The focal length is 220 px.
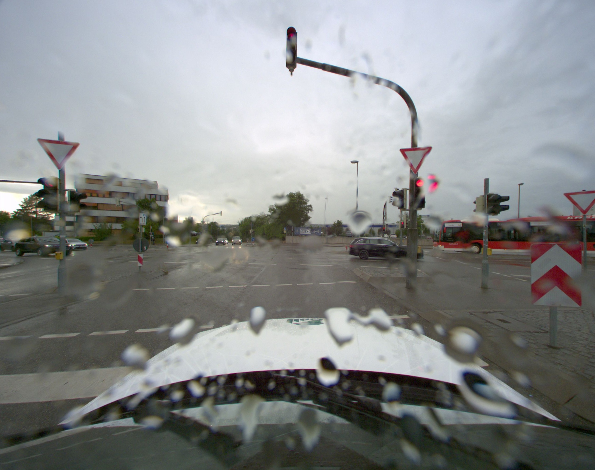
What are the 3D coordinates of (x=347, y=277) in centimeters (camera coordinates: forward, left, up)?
(797, -163, -153)

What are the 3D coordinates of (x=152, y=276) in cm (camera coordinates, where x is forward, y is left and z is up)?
(896, 600, -169)

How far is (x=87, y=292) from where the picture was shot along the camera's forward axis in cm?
615

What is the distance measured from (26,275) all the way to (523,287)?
1902cm

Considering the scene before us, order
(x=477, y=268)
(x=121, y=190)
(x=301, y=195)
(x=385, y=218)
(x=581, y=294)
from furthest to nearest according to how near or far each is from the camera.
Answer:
1. (x=121, y=190)
2. (x=301, y=195)
3. (x=385, y=218)
4. (x=581, y=294)
5. (x=477, y=268)

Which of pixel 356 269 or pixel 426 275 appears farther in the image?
pixel 356 269

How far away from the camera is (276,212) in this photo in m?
56.6

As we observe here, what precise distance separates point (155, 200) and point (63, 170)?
6530 cm

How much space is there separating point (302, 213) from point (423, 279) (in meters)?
41.5

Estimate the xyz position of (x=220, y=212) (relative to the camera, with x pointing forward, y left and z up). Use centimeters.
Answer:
(4208, 1544, 392)

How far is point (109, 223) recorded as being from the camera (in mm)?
56372

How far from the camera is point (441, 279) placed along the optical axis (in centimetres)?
781

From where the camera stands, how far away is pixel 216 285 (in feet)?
22.8

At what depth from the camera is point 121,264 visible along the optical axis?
28.0 ft

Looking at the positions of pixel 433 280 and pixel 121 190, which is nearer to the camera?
pixel 433 280

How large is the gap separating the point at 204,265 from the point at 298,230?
33543 millimetres

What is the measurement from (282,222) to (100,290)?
151ft

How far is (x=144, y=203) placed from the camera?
5451cm

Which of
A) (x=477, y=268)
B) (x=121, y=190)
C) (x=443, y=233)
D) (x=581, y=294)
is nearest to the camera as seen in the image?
(x=477, y=268)

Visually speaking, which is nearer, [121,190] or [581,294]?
[581,294]

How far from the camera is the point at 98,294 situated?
235 inches

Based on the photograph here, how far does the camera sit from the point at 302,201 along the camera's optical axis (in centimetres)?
4811

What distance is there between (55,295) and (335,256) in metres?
13.5
